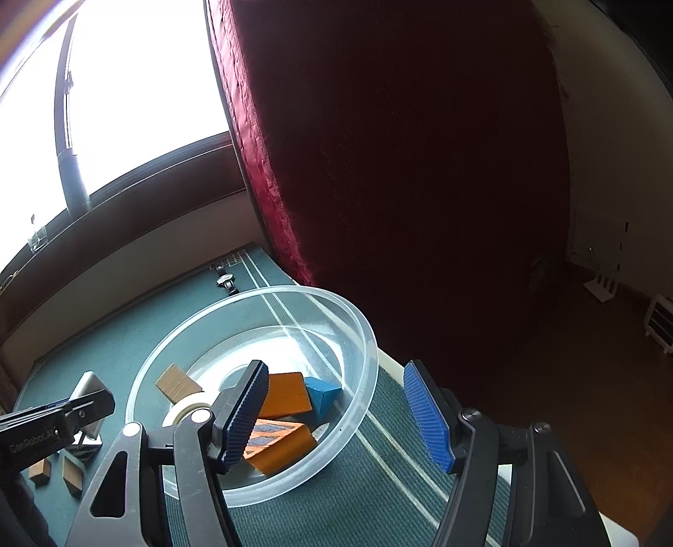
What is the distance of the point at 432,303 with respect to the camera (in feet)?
1.586

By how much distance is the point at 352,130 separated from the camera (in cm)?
30.4

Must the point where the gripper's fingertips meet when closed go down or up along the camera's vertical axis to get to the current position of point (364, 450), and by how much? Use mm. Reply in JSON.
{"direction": "down", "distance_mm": 64}

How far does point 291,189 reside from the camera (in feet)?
1.029

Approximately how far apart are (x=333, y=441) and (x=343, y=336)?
0.374 ft

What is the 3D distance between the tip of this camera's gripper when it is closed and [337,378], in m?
0.080

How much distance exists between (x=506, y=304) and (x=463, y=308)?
27.6 cm

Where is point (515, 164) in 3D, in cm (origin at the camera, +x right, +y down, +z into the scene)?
(47.4, -35.2, 51.0)

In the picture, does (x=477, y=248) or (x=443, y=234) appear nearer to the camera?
(x=443, y=234)

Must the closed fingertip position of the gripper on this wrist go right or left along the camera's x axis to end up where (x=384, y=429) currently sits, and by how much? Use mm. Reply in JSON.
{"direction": "right", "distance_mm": 30}

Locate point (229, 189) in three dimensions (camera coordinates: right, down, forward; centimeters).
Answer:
(-24.2, -23.5, 50.4)

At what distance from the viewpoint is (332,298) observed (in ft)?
0.797

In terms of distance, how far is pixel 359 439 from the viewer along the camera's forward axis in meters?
0.155

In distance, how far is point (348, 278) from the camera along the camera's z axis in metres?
0.385

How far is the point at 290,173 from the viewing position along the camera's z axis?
30.5cm

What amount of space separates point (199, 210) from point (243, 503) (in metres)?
0.552

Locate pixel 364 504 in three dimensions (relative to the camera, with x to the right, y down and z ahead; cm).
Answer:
(1.5, 12.2, 11.5)

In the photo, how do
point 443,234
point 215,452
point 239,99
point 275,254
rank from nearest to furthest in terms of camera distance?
1. point 215,452
2. point 239,99
3. point 443,234
4. point 275,254

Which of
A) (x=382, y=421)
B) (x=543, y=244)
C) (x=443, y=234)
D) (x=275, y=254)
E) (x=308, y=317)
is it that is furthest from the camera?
(x=543, y=244)

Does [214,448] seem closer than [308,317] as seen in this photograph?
Yes

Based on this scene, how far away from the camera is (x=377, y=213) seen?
36.5 cm

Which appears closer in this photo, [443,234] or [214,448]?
[214,448]

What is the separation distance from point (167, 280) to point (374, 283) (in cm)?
45.8

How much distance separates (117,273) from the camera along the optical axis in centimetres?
42.8

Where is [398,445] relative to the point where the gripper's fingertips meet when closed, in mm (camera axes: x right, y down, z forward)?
(37, 60, 17)

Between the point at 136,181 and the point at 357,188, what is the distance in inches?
20.85

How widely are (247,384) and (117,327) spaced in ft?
1.582
